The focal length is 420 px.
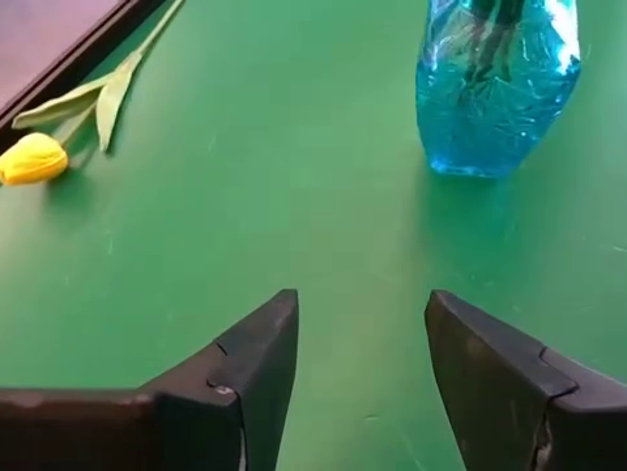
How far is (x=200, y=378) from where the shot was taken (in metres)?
0.063

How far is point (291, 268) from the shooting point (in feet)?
0.849

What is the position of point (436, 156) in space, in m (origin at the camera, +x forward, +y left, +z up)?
(0.253, -0.074, 0.047)

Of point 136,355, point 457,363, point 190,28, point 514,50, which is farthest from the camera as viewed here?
point 190,28

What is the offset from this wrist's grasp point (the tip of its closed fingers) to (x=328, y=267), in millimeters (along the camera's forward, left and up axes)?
(146, 1, 1)

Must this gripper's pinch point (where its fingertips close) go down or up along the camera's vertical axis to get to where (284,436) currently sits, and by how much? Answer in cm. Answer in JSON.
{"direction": "down", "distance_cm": 8.1}

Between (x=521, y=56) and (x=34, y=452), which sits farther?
(x=521, y=56)

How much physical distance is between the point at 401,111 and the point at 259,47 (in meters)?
0.148

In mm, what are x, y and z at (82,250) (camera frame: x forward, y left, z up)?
(292, 160, -10)

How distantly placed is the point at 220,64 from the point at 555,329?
12.64 inches

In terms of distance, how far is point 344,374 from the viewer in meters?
0.223

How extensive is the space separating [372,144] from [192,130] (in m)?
0.142

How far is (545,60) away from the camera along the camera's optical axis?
0.611ft

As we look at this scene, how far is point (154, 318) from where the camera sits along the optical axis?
25.8cm

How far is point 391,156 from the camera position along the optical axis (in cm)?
28.9

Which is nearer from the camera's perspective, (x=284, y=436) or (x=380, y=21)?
(x=284, y=436)

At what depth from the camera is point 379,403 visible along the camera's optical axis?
21.3 cm

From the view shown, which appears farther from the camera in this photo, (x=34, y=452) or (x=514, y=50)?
(x=514, y=50)

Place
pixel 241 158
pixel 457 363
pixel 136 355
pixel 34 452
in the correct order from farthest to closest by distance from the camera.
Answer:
pixel 241 158
pixel 136 355
pixel 457 363
pixel 34 452

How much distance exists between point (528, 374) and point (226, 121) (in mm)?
306

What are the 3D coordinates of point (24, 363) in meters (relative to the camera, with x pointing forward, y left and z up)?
(0.258, 0.179, -0.079)

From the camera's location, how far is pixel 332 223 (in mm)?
270

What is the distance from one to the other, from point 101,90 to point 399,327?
0.307 meters

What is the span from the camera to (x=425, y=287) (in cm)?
23.9

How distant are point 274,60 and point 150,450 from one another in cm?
36.3

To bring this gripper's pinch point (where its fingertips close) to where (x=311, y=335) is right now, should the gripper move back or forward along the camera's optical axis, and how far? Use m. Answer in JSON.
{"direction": "forward", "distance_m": 0.127}

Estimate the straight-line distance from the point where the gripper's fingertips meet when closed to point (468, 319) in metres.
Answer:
0.033
